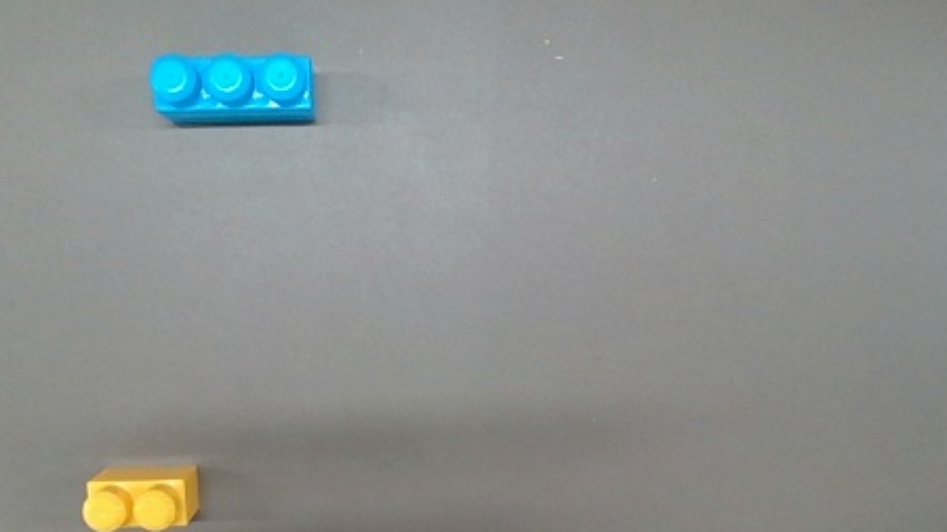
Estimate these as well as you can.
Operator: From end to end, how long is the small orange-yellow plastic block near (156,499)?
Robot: 7.0 centimetres.
